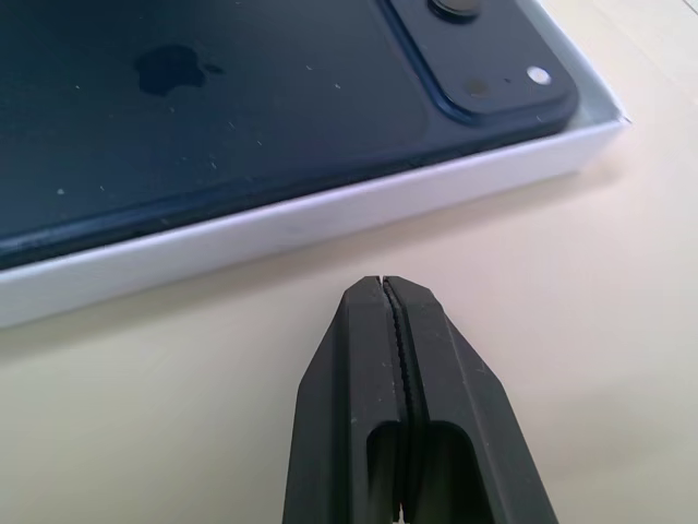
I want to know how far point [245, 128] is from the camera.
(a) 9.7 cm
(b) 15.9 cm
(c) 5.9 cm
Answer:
(a) 9.7 cm
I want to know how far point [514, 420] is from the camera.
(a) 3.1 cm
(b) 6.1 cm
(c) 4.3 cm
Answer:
(b) 6.1 cm
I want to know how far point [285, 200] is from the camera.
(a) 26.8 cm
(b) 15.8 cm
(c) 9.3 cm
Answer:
(c) 9.3 cm
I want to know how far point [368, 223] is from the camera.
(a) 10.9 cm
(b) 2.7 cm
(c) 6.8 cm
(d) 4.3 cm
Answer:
(a) 10.9 cm
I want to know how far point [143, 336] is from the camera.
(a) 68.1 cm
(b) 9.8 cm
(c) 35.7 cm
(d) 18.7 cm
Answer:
(b) 9.8 cm
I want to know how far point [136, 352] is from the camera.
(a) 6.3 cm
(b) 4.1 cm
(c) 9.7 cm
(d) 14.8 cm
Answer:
(c) 9.7 cm
